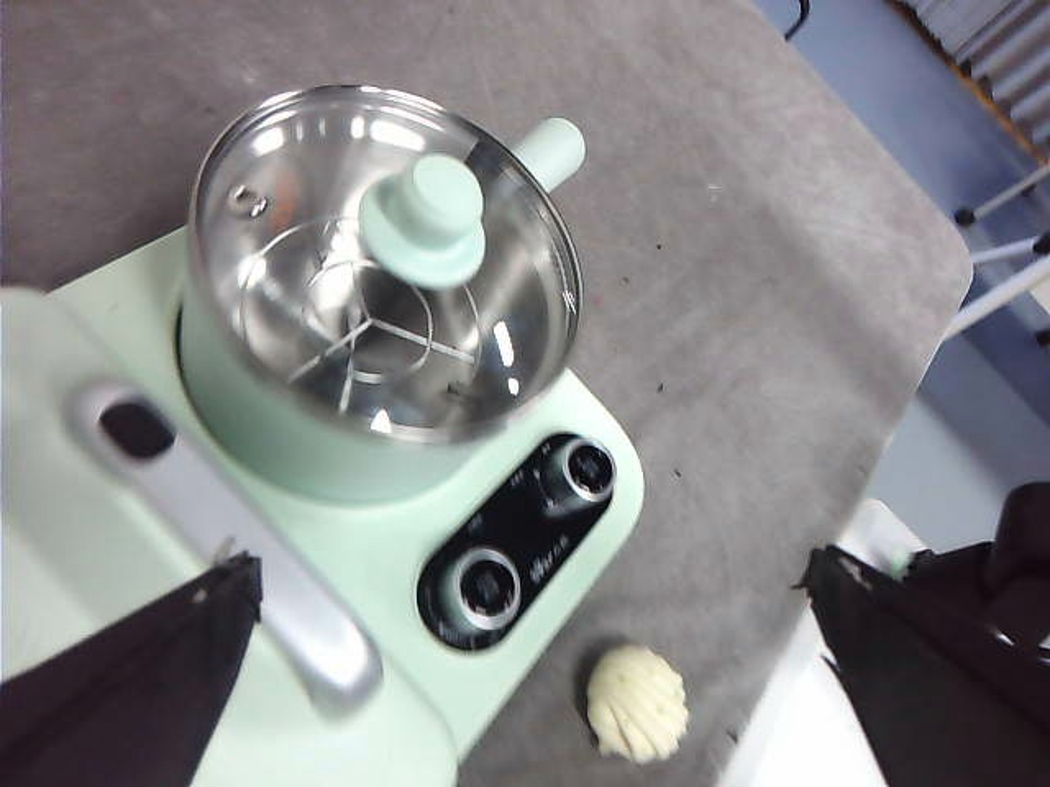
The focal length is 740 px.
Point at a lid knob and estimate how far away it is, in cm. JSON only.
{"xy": [420, 213], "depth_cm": 26.0}
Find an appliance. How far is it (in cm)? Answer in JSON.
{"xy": [447, 536], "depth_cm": 34.9}
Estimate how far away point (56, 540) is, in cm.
25.2
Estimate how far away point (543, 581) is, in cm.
36.2
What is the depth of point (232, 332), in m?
0.252
